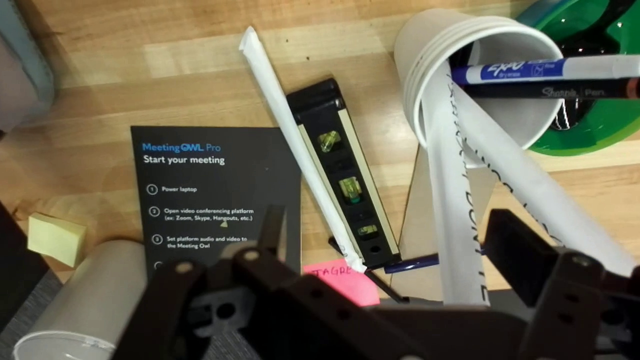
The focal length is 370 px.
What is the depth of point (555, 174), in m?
0.35
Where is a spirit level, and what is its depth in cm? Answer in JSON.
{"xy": [345, 178], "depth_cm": 32.6}
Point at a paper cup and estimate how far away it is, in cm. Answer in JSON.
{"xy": [422, 47], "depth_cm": 20.2}
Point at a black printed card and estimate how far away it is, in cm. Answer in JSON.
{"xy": [235, 180], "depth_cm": 33.0}
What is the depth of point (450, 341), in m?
0.08
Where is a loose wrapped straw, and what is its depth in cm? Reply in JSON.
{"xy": [303, 152], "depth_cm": 30.7}
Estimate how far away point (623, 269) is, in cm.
13.9
